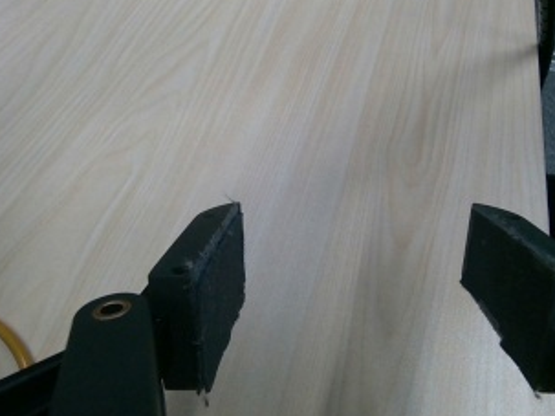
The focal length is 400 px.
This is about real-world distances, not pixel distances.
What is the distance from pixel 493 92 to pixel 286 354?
7.91 inches

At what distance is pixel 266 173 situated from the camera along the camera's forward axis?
0.753 feet

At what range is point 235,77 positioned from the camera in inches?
11.10

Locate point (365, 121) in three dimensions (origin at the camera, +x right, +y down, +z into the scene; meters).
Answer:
(0.054, -0.053, 0.240)

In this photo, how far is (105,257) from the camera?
215mm

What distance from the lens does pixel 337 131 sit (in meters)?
0.239

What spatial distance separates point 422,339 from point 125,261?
150 millimetres

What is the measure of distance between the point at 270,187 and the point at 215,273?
0.144 metres

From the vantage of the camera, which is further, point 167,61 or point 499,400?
point 167,61

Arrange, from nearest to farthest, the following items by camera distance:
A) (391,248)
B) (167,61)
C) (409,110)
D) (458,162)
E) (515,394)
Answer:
1. (515,394)
2. (391,248)
3. (458,162)
4. (409,110)
5. (167,61)

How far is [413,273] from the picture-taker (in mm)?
182

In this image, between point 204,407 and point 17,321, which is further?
point 17,321

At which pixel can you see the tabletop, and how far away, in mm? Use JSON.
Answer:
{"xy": [207, 98], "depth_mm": 274}

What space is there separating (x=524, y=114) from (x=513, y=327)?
195mm

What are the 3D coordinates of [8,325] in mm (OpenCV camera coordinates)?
(-127, 56, 203)

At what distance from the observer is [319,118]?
24.7 cm

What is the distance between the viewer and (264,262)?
0.198 metres

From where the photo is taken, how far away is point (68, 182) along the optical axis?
25.0 cm
